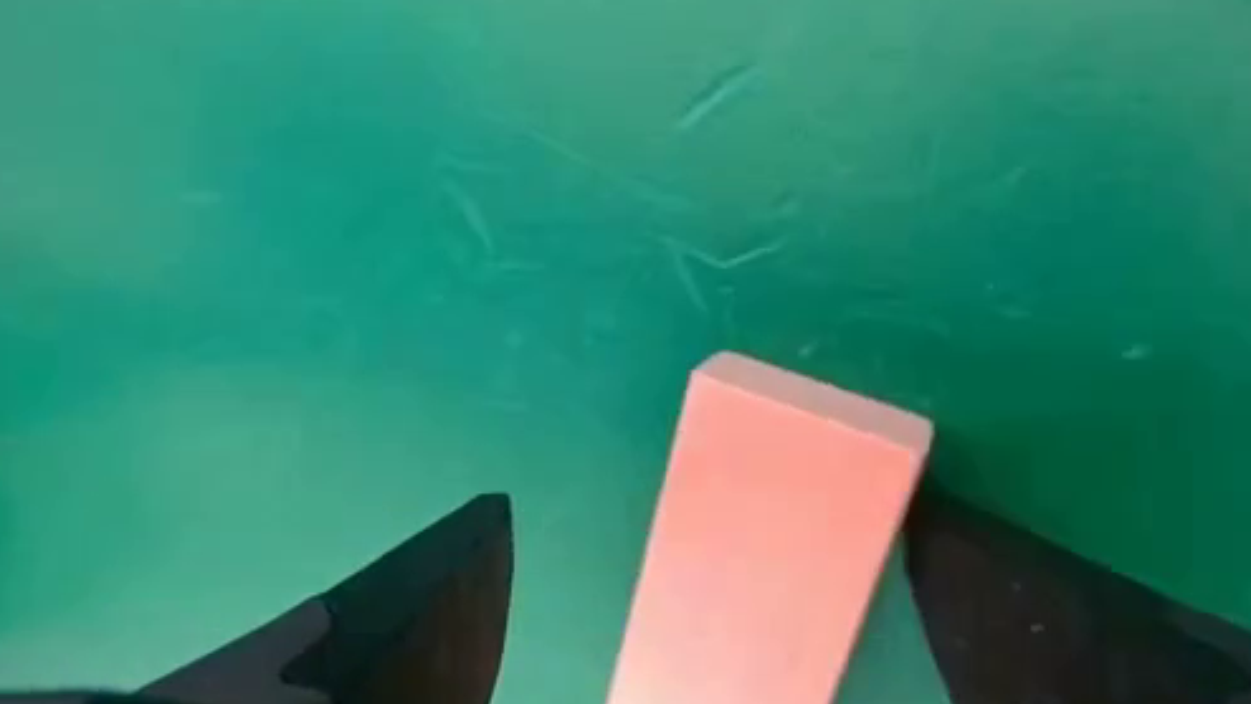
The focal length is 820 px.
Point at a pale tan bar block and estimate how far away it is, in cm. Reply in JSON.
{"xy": [766, 586], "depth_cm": 11.3}
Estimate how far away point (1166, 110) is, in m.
0.093
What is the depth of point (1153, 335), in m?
0.100
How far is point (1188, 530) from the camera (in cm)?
10.3
